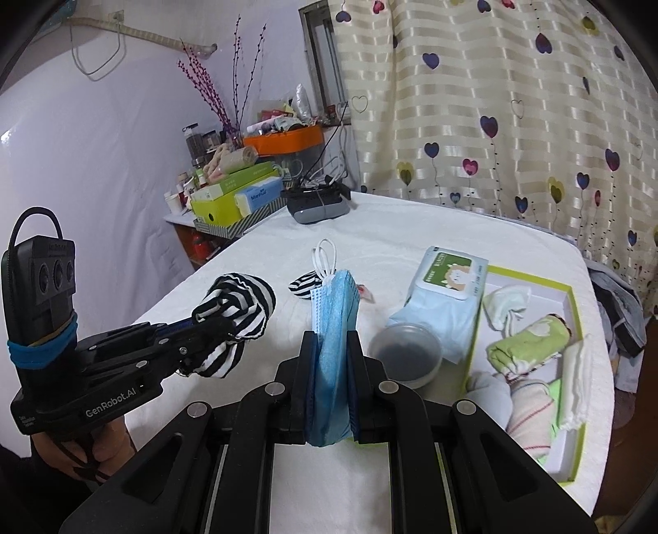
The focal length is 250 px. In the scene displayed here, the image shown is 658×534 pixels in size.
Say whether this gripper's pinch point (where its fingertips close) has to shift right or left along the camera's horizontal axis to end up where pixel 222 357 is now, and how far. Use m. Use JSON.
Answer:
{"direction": "left", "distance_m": 0.068}

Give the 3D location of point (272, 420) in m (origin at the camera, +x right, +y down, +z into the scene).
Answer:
(-0.017, 0.045, 0.068)

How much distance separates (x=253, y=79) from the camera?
80.2 cm

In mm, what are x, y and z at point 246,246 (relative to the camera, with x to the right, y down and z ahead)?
(-183, -66, 553)

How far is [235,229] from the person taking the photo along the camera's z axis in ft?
2.056

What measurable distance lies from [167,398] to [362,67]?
2.727 feet

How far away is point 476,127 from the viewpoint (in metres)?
0.528

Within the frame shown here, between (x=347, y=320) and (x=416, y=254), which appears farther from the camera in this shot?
(x=416, y=254)

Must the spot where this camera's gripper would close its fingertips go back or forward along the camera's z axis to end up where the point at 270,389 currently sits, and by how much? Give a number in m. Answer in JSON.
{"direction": "back", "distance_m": 0.052}

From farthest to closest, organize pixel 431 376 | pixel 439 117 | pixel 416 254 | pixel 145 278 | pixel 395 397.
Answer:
1. pixel 145 278
2. pixel 439 117
3. pixel 416 254
4. pixel 431 376
5. pixel 395 397

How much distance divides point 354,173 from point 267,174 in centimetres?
29.8

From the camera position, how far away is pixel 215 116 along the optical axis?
1.017 metres

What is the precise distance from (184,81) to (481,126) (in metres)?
1.259

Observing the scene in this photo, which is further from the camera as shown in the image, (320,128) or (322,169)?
(322,169)

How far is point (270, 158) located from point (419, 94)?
1.849 ft

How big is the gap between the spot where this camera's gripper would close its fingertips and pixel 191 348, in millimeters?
83

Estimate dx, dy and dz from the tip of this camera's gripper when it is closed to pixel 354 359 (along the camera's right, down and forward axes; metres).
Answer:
(0.010, -0.004, -0.035)

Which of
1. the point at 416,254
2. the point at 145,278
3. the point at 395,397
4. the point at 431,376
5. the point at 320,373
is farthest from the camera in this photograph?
the point at 145,278

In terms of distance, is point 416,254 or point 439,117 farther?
point 439,117

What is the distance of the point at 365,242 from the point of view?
18.71 inches

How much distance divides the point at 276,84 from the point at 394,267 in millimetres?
930

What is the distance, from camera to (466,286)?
24.7cm

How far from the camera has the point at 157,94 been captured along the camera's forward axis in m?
0.738

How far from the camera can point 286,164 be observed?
86.2 cm

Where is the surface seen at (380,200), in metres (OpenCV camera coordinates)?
(0.138, -0.194, 0.625)

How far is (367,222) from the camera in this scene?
0.541 meters

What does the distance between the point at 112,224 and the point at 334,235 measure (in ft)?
3.452
